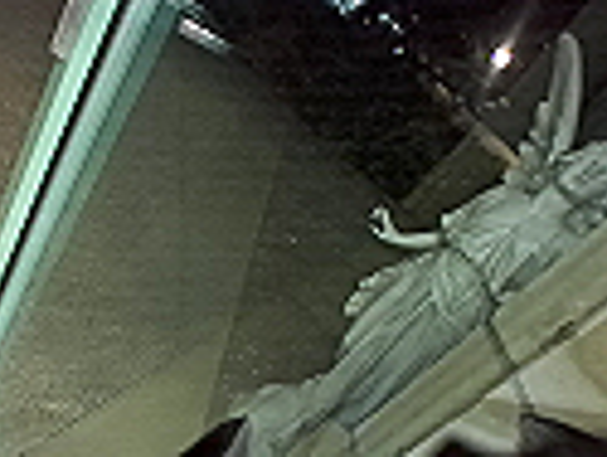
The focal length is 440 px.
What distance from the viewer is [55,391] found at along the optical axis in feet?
3.311

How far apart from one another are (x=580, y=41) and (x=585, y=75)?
0.015 metres

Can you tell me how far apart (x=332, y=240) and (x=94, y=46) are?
0.536m

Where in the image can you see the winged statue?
(434, 279)

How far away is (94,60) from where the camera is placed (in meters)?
0.680

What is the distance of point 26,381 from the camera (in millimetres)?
1000

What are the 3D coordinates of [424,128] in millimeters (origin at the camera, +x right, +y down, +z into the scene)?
(73, -60, 259)

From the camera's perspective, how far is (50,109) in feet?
2.567

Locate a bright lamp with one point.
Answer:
[502, 55]

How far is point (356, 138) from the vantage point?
303 millimetres

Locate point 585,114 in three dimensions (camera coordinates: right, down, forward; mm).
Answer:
(130, -53, 195)

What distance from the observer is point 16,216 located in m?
0.931

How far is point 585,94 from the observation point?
19.2cm

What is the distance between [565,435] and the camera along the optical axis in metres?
0.096
